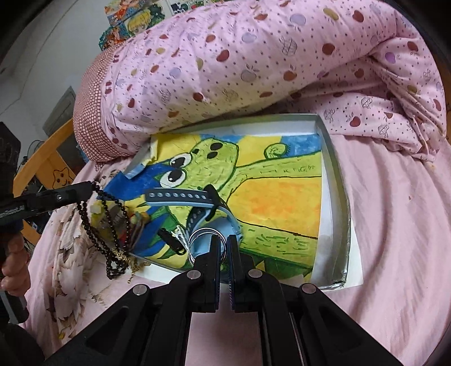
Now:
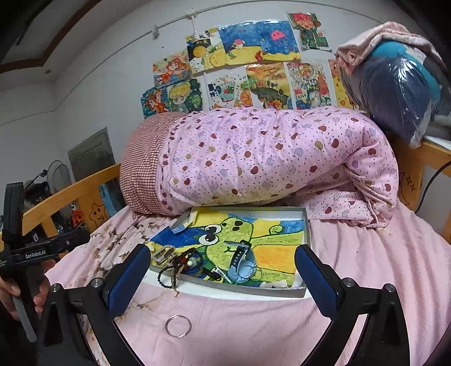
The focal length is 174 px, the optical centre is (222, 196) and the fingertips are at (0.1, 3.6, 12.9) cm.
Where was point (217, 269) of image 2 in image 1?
[179, 232]
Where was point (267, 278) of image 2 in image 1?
[265, 249]
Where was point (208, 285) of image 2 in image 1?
[163, 265]
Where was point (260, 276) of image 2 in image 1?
[254, 243]
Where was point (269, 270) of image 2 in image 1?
[269, 229]
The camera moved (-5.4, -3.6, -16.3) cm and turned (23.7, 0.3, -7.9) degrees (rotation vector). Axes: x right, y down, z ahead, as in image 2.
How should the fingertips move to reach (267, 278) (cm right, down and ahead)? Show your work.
In image 1: (265, 249)
Lens distortion: too large to triangulate
Depth by eye ≈ 29.0 cm
Right of the camera ≈ 8.4 cm
Down from the camera ≈ 15.4 cm
Offset = (right, down, depth) - fingertips = (8.4, 15.4, 29.0) - (0.1, 3.6, 12.9) = (8.3, 11.8, 16.1) cm
Is that point where the fingertips would close? no
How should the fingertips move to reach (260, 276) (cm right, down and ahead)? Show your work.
In image 1: (254, 243)
Lens distortion: too large to triangulate
Depth by eye ≈ 29.9 cm
Right of the camera ≈ 7.3 cm
Down from the camera ≈ 15.2 cm
Offset = (right, down, depth) - fingertips = (7.3, 15.2, 29.9) - (0.1, 3.6, 12.9) = (7.2, 11.6, 17.0) cm
Is that point where the fingertips would close? no
